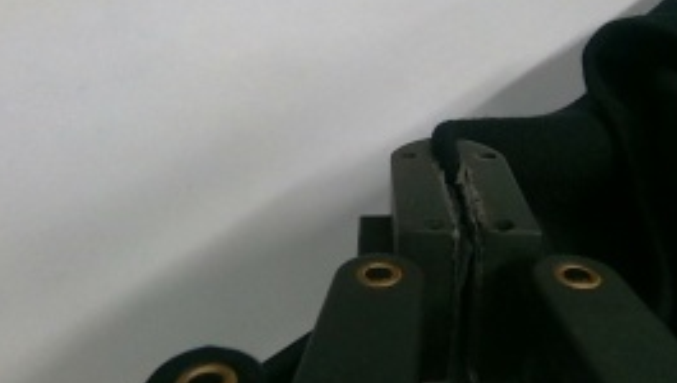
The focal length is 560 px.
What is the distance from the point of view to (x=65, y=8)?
216 millimetres

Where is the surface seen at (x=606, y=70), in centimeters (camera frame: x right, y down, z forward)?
(9.5, -4.3, 18.5)

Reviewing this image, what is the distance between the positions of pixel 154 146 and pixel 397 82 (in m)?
0.096

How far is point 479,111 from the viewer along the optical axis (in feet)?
0.741

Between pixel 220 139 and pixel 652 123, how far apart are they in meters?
0.147

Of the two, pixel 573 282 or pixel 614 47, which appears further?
pixel 614 47

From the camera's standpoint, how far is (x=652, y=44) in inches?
7.12

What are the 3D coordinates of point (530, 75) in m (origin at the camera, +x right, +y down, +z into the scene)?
(0.087, -0.053, 0.242)

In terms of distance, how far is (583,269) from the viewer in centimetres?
7.3

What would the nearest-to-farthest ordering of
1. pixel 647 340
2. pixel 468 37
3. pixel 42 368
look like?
pixel 647 340 < pixel 42 368 < pixel 468 37

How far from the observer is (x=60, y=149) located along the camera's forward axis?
187mm

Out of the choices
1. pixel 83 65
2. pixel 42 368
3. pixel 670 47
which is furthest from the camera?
pixel 83 65

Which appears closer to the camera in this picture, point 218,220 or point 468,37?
point 218,220

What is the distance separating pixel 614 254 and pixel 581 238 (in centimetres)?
1.2

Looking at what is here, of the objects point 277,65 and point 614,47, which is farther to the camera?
point 277,65

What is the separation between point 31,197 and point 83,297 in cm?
3.7

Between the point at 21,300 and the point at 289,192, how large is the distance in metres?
0.082

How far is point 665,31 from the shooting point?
0.582ft

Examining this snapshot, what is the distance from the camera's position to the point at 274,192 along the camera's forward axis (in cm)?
19.2

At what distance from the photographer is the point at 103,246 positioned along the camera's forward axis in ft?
0.570

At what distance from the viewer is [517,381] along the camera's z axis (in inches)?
3.33

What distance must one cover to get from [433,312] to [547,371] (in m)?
0.019

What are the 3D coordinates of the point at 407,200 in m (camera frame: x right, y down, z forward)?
(0.011, 0.001, 0.091)
